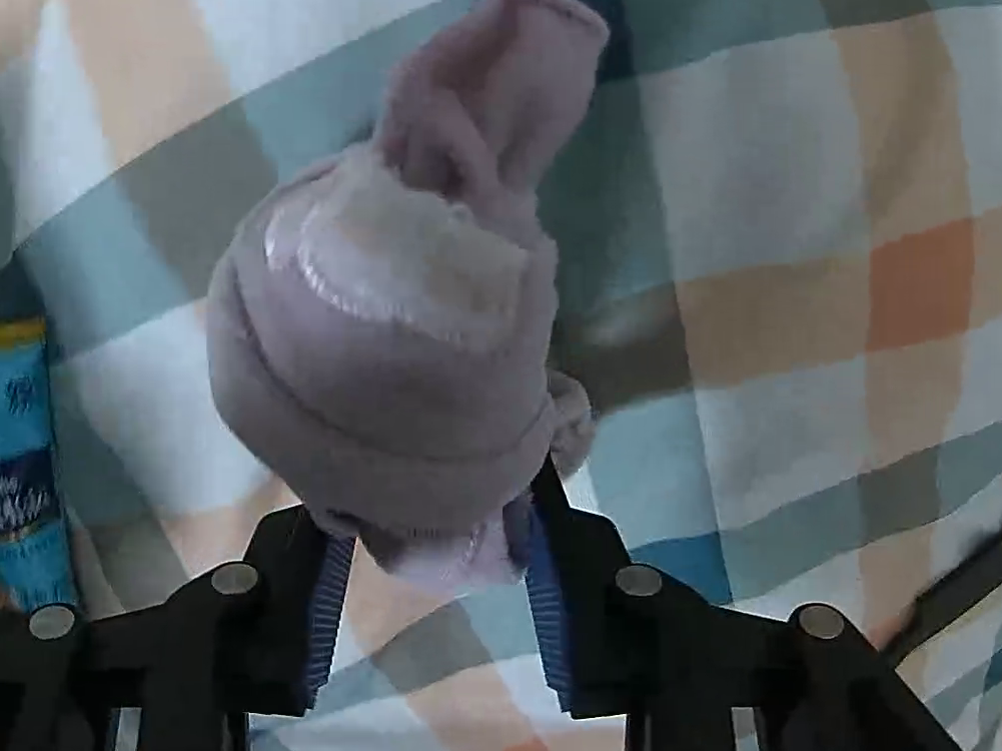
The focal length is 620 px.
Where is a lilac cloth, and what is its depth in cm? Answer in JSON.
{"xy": [379, 316], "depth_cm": 7.3}
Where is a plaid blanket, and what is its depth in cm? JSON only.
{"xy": [875, 204], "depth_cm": 10.1}
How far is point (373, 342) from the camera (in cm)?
7.4
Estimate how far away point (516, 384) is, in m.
0.082
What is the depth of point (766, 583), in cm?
13.5
